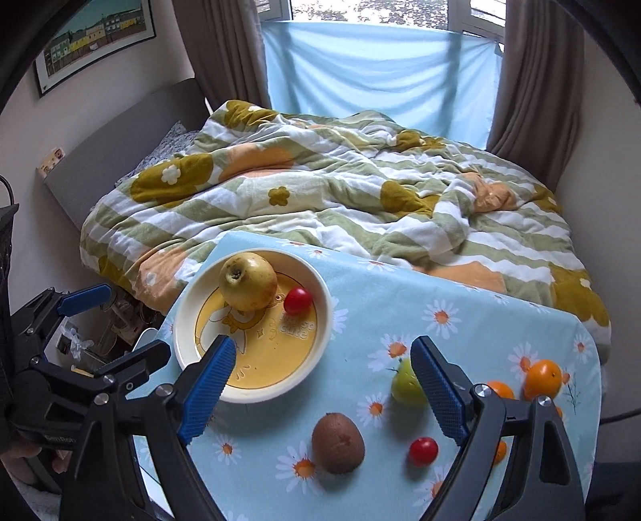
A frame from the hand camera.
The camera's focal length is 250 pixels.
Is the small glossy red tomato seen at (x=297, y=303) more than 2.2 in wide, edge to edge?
No
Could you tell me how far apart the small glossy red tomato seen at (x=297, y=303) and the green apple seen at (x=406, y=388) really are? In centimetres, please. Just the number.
15.3
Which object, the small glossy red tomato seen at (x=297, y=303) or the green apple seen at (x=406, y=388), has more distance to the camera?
small glossy red tomato
